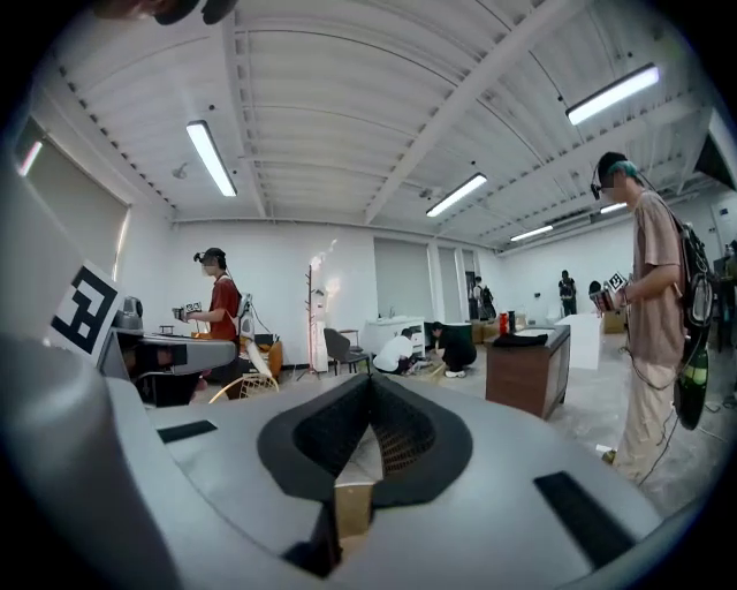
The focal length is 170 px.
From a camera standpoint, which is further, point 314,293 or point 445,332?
point 314,293

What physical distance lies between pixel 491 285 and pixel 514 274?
0.763 metres

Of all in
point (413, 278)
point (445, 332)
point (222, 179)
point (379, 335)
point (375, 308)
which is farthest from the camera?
point (413, 278)

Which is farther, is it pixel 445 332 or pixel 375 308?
pixel 375 308

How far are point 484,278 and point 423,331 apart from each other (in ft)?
9.064

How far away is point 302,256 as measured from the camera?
3.097 metres

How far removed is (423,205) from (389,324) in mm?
2296

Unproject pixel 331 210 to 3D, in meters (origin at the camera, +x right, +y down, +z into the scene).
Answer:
(-0.727, -1.504, 3.119)

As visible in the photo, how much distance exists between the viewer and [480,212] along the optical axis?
10.179ft

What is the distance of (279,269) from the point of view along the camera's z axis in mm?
2932

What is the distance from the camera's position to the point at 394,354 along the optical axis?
7.366ft

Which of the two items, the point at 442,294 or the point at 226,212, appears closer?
the point at 226,212

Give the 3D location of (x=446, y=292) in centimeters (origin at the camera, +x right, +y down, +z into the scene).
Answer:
(191.8, 7.6, 412.4)

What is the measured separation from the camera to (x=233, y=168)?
167.1cm

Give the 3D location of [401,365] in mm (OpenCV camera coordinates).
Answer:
(424, 1015, 2169)

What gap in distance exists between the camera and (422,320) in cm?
322.4

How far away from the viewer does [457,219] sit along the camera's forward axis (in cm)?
335.3

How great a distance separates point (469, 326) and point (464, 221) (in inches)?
92.61

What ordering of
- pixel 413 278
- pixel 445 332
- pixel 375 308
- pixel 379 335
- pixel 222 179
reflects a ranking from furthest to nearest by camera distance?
1. pixel 413 278
2. pixel 375 308
3. pixel 379 335
4. pixel 445 332
5. pixel 222 179

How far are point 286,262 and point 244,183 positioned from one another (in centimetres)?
147.6

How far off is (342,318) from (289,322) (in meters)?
0.944

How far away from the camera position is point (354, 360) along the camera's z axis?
202.2 centimetres

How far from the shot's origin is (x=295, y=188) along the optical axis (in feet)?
7.745
